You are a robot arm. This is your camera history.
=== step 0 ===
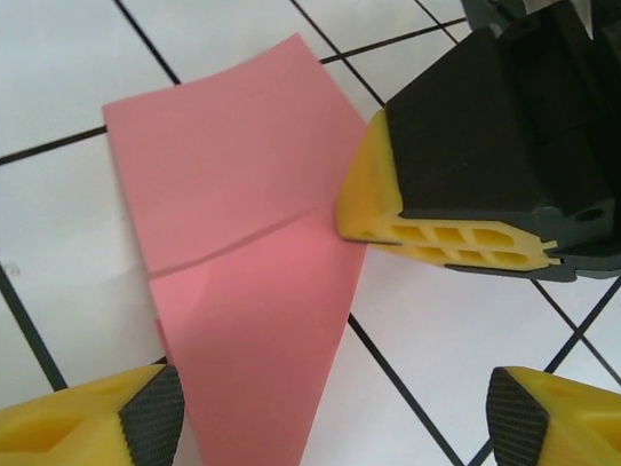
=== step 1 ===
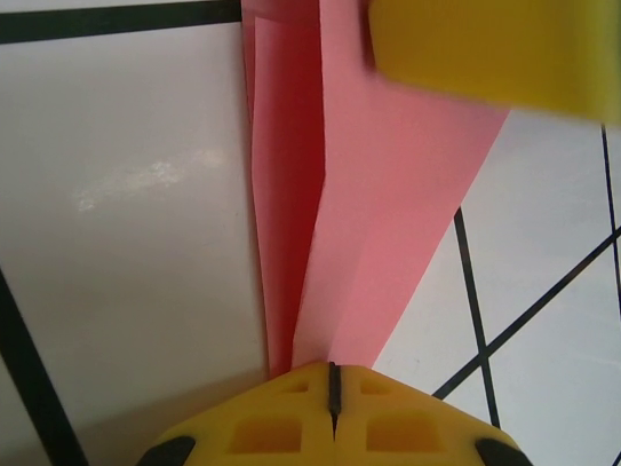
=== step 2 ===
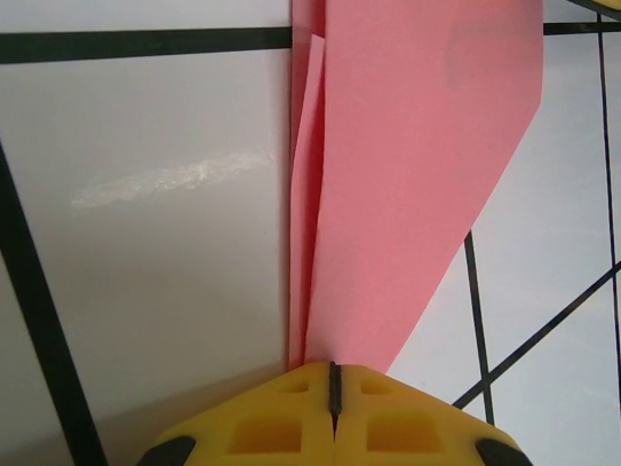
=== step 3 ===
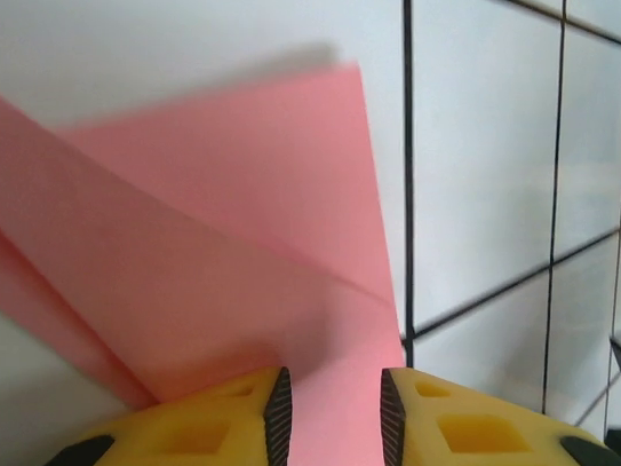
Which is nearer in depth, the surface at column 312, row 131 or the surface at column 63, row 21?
The surface at column 63, row 21.
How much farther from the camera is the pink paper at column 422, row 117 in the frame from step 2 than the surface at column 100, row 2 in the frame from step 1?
1.6 in.
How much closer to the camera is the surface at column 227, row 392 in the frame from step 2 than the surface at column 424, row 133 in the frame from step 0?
1.4 in.
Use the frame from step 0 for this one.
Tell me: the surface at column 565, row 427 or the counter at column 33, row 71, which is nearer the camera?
The surface at column 565, row 427.
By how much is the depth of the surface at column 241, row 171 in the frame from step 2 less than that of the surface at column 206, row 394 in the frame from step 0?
3.1 in.
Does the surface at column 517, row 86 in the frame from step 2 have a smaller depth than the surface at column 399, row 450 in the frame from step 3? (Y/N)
N.
